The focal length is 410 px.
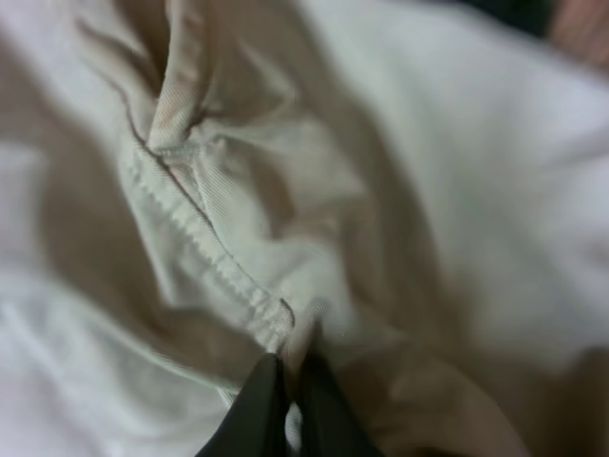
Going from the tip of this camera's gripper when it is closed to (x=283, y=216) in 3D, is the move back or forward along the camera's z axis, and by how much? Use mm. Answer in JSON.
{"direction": "forward", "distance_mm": 19}

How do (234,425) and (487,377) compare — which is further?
(487,377)

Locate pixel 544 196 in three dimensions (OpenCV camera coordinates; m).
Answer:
(0.060, -0.008, 0.105)

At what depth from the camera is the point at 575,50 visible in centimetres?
10.3

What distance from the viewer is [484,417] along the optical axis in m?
0.104

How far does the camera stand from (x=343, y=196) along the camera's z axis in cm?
11.2

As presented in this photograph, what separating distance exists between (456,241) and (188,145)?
0.080 m

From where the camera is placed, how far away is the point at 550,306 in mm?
106

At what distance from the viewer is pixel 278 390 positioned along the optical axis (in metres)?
0.076

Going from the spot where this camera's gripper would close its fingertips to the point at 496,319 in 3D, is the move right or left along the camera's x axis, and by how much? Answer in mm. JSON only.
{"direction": "right", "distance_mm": 54}

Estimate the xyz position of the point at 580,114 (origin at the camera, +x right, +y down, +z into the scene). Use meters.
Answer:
(0.068, -0.028, 0.103)

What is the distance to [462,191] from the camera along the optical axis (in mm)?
110

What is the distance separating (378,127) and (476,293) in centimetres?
5.2

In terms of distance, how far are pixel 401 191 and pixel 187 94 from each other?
66mm

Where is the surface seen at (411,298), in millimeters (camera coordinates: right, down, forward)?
(29, 19, 111)

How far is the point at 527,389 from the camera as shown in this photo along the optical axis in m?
0.109

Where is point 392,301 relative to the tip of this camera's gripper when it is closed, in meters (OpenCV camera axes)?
(0.027, -0.015, 0.015)

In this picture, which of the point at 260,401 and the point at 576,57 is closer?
the point at 260,401

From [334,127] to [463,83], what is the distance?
35 mm

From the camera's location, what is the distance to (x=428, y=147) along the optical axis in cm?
11.1

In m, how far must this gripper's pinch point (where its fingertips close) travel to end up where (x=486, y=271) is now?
0.058

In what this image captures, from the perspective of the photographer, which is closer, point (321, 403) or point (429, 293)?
point (321, 403)

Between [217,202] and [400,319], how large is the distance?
5.9 centimetres

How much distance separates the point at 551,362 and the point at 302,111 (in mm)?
93

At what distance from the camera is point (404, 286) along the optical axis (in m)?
0.112
